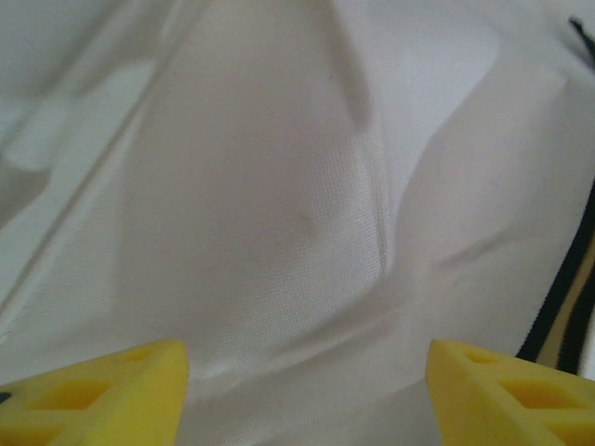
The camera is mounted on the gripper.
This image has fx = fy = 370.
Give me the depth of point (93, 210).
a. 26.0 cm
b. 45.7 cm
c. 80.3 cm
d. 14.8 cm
d
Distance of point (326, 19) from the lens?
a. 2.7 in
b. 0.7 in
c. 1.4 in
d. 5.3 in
d
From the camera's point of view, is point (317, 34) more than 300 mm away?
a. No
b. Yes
a
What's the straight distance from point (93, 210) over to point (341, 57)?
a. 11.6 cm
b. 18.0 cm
a
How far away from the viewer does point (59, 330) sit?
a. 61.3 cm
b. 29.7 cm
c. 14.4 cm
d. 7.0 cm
c
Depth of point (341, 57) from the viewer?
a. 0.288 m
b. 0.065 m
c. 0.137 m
c
